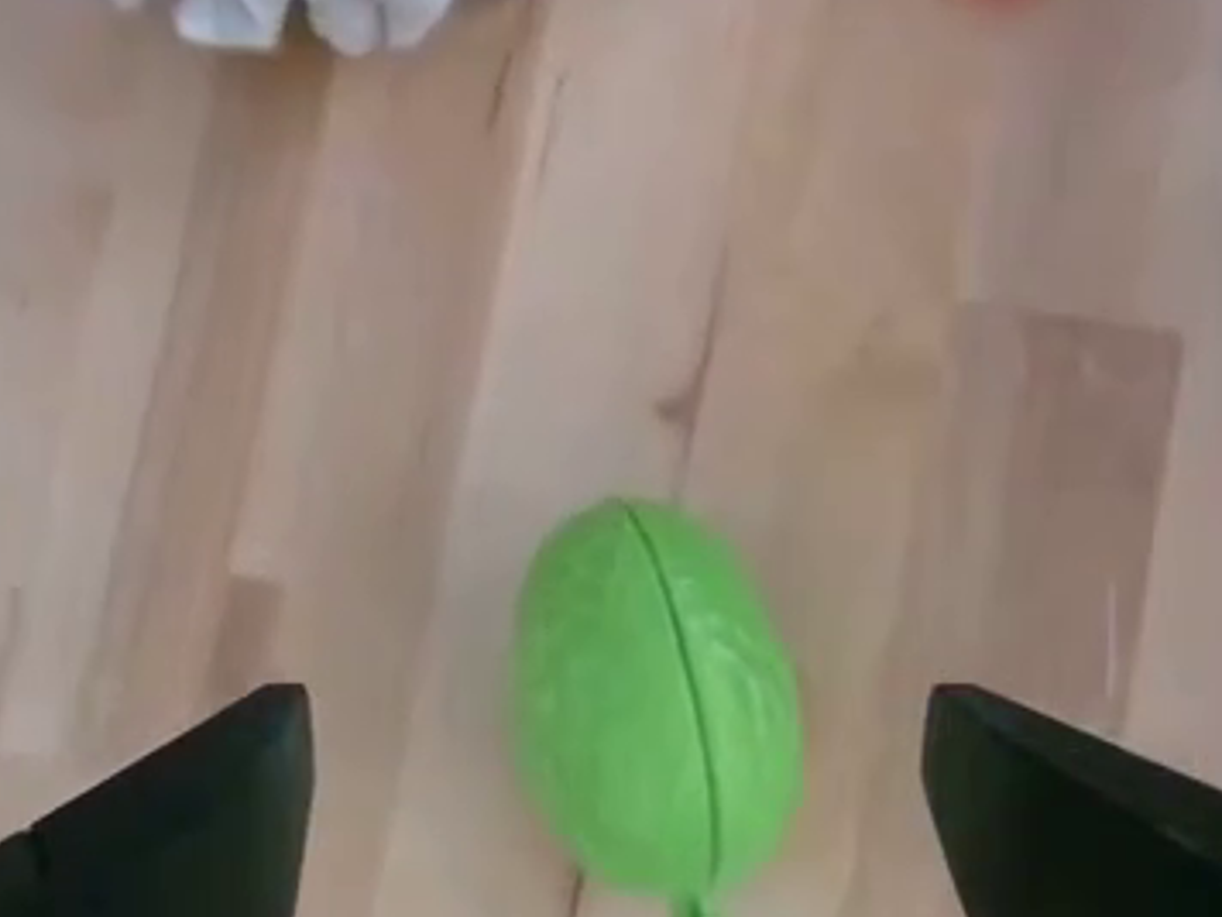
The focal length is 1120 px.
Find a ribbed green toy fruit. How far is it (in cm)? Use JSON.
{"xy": [660, 705], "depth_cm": 19.0}
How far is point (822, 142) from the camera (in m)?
0.22
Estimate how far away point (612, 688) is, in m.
0.19
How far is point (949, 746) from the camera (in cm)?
10.4
